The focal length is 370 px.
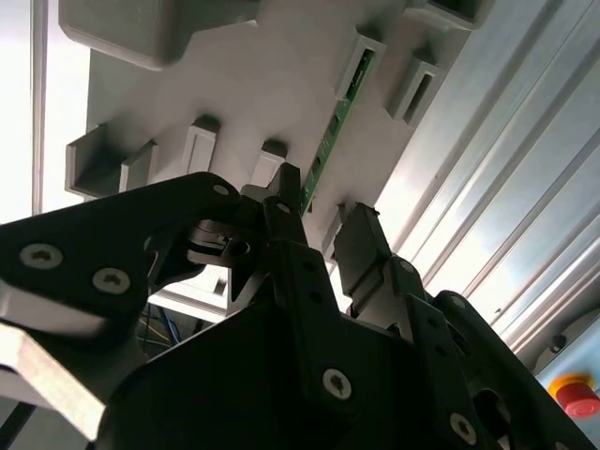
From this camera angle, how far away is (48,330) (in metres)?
0.065

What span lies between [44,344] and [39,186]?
27.6cm

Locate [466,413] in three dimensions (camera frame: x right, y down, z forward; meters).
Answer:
(0.033, 0.037, 0.072)

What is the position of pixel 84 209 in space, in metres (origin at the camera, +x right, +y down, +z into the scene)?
(-0.048, -0.003, 0.082)

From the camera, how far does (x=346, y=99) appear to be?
0.712 feet

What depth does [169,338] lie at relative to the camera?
1.443m

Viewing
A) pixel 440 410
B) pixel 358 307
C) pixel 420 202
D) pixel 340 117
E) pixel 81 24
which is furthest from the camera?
pixel 420 202

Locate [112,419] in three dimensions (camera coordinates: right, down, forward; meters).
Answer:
(-0.028, 0.029, 0.054)

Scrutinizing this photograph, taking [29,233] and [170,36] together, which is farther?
[170,36]

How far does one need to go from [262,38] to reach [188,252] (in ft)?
0.519

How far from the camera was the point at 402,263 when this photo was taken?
0.403 feet

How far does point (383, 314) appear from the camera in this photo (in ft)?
0.361

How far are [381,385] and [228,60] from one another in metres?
0.206

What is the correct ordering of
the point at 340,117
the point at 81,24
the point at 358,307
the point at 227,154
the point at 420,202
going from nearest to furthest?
the point at 81,24
the point at 358,307
the point at 340,117
the point at 227,154
the point at 420,202

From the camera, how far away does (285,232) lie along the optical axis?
108mm

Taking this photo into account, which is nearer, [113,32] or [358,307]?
[113,32]

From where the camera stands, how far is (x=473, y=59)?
0.222 m

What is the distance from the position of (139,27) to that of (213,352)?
0.264 feet

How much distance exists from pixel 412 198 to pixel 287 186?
16.2 cm

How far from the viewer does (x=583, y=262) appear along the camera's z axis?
29.5cm

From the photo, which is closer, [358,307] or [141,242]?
[141,242]

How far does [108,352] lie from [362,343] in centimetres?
5.3

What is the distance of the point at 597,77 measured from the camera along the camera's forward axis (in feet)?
0.734
